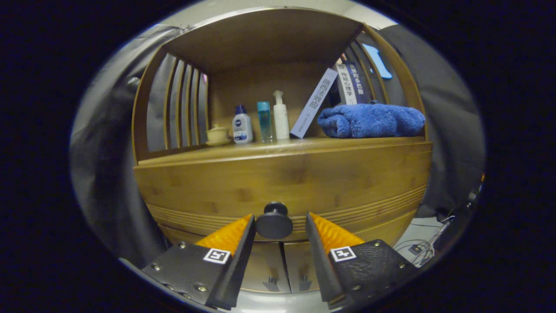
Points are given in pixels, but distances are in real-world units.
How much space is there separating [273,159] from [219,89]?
525 mm

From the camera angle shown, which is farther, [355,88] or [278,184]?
[355,88]

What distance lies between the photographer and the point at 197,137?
0.413 m

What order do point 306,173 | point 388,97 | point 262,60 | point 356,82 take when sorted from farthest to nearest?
point 262,60 → point 356,82 → point 388,97 → point 306,173

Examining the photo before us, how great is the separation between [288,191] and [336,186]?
6.0cm

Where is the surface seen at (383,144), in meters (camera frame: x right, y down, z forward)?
(0.143, -0.028, 0.159)

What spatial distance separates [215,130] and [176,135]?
5.08 inches

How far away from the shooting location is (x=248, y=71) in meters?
0.456

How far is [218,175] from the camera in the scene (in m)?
0.164

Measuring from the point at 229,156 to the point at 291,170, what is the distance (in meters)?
0.077

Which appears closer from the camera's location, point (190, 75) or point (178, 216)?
point (178, 216)

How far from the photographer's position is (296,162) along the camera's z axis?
15.9 cm

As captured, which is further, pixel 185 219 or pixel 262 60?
pixel 262 60

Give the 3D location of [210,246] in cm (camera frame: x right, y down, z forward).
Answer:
(-5.1, 7.0, 7.7)

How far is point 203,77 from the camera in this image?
42.1 cm

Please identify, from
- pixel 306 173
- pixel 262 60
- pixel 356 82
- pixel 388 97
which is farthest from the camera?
pixel 262 60

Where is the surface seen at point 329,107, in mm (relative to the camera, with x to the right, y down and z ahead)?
(167, -214, 429)

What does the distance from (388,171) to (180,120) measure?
490 millimetres

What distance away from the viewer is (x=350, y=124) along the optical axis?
171mm

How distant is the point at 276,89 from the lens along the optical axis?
18.68 inches

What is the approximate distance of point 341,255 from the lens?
0.062m

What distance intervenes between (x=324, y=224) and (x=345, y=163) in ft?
0.285

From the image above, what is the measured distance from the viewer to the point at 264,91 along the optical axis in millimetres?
477
